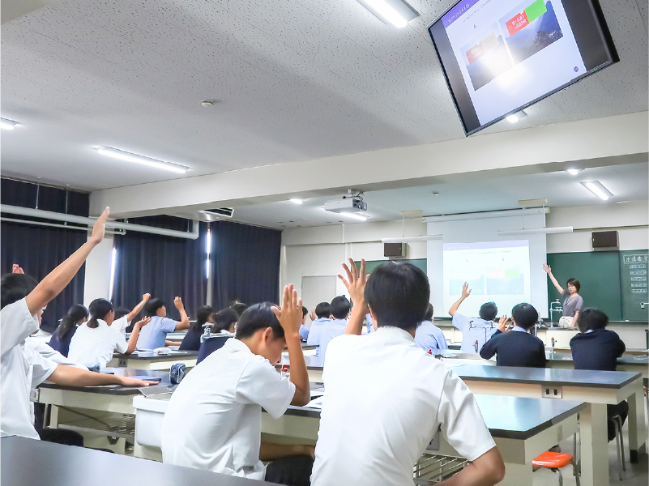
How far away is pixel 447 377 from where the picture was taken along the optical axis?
1332 mm

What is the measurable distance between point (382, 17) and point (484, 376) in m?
2.23

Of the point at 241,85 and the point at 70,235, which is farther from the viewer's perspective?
the point at 70,235

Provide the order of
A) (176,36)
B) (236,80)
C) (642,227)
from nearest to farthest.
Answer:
(176,36), (236,80), (642,227)

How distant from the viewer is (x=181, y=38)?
11.5 feet

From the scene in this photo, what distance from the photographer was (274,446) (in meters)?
2.25

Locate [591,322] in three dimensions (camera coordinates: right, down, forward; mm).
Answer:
(2108, 629, 4406)

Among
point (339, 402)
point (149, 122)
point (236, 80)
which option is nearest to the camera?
point (339, 402)

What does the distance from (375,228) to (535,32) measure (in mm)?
8952

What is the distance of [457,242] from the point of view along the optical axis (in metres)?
9.73

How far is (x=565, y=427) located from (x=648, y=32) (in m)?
2.49

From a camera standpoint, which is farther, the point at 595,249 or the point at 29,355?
the point at 595,249

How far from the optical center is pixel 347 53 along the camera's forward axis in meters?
3.69

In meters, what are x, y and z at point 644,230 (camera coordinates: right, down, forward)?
(5.00, -0.20, 8.73)

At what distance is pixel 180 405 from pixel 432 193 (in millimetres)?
6704

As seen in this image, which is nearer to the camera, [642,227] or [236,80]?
[236,80]

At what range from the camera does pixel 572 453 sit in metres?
4.46

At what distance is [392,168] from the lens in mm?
5793

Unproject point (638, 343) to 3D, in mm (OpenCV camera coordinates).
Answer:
(4825, 1552, 8602)

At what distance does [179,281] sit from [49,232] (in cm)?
254

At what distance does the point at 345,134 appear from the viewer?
536 cm

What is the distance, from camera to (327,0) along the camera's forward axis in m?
3.07

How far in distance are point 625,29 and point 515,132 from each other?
187cm
